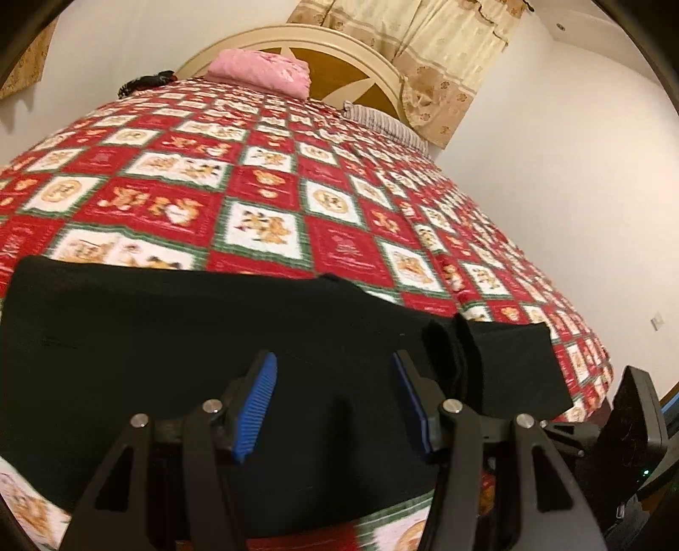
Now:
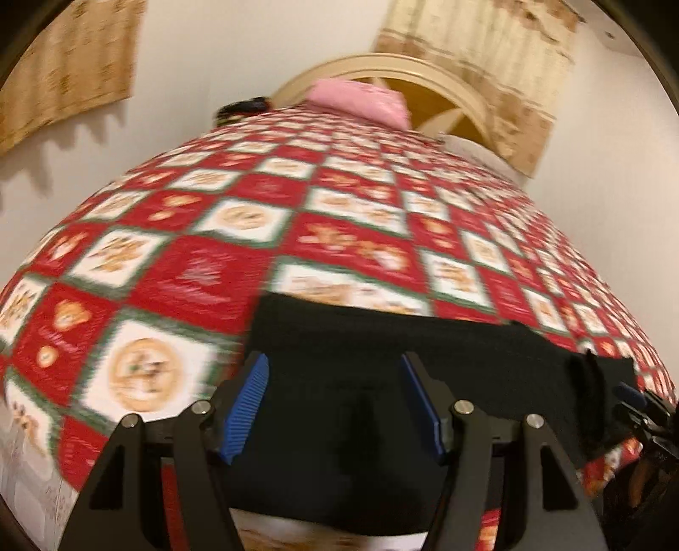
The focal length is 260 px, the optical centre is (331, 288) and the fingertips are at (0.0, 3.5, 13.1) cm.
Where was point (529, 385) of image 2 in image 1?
[348, 362]
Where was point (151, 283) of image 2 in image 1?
out of view
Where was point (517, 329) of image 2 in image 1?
[337, 286]
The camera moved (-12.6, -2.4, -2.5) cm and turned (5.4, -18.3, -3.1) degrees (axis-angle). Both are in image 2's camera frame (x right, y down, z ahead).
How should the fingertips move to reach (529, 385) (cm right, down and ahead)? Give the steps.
Same point in image 1: (348, 362)
Lens distortion: too large to triangulate
Depth: about 16.6 cm
Right of the camera: about 17.3 cm
Down from the camera: about 8.5 cm
Offset = (right, down, depth) - fingertips = (17.3, 8.5, 16.6) - (0.0, 3.5, 13.1) = (17.3, 5.0, 3.5) cm
Would closing now pinch that exact spot? no
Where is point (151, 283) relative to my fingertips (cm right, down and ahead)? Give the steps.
Same point in image 1: out of view, so can't triangulate
Depth: about 16.7 cm
Right of the camera: about -13.9 cm
Down from the camera: about -0.4 cm
Offset = (right, down, depth) - fingertips = (-13.9, -0.4, 16.7) - (0.0, 3.5, 13.1) = (-13.9, -3.9, 3.6) cm
Would closing now pinch that exact spot? no
